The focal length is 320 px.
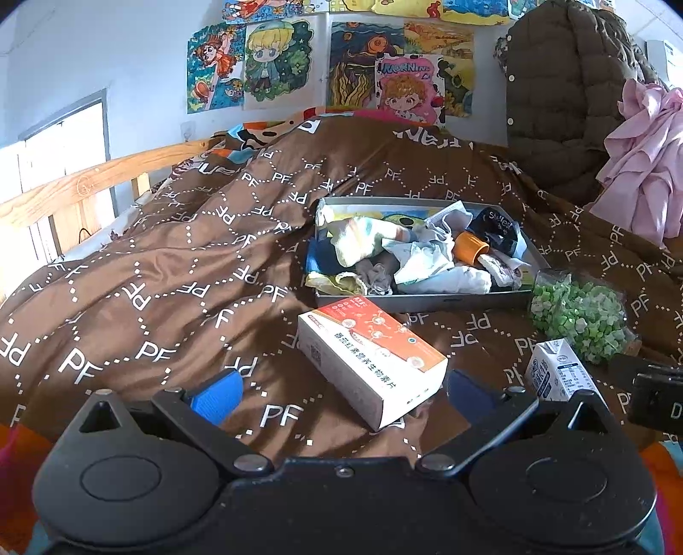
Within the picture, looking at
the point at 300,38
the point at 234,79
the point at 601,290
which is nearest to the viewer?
the point at 601,290

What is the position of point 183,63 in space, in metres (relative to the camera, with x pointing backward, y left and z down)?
(-0.921, 0.658, -0.938)

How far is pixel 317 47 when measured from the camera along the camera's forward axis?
0.904 metres

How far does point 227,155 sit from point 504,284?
0.795m

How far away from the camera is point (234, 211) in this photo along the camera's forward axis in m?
0.463

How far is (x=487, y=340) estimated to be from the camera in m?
0.350

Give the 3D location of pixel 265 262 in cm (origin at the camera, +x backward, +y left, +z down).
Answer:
(-44.2, 11.3, -4.4)

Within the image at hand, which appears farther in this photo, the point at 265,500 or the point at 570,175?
the point at 570,175

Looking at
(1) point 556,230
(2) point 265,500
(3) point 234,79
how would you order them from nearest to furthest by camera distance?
(2) point 265,500 → (1) point 556,230 → (3) point 234,79

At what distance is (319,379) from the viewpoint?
29.2cm

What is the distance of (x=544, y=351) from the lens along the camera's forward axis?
273mm

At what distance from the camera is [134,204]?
56.8 centimetres

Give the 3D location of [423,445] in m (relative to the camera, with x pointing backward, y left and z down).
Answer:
(-0.248, -0.067, 0.131)

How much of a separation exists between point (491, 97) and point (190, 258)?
1.180 m

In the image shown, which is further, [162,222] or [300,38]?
[300,38]

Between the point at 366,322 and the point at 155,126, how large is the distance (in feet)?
4.428

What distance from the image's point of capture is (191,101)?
100.7cm

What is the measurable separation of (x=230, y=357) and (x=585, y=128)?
86.4 cm

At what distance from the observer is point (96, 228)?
47.7 cm

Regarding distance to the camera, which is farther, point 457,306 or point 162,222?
point 162,222

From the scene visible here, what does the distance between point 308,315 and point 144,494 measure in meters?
0.273

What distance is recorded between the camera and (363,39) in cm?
87.9

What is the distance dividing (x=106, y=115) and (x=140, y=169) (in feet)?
3.121
